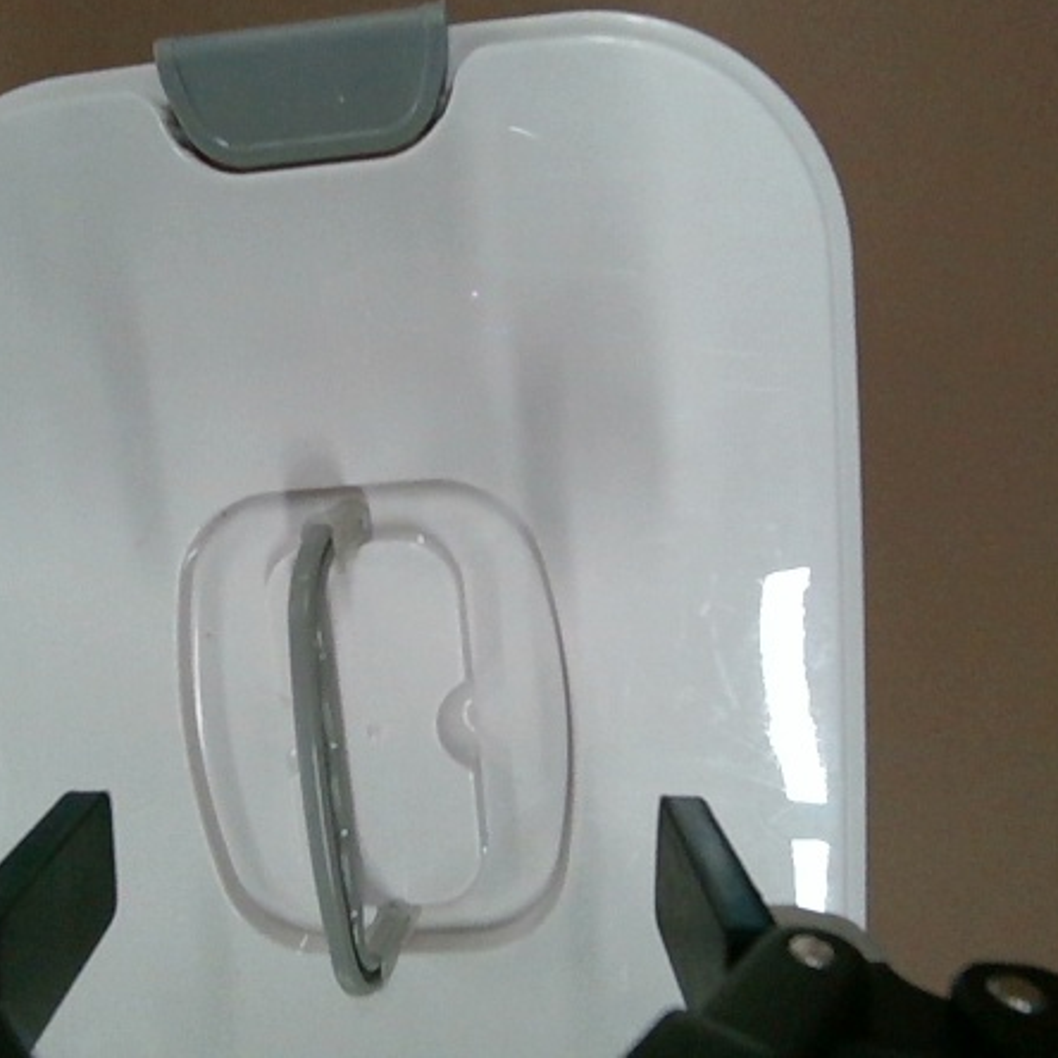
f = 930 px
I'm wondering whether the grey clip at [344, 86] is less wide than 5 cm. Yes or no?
yes
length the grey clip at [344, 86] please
about 6.1 cm
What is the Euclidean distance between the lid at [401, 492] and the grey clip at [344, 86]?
about 9.0 cm
